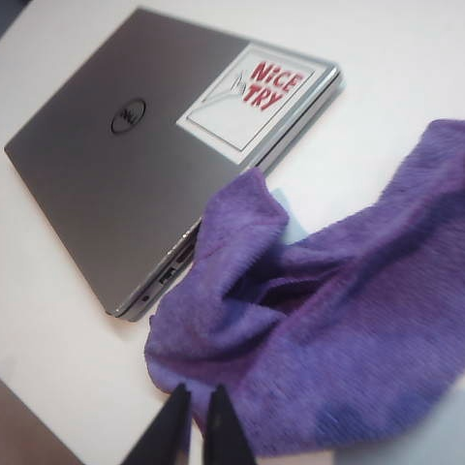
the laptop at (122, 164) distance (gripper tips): 0.300 m.
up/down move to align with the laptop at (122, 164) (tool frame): Down: 0.062 m.
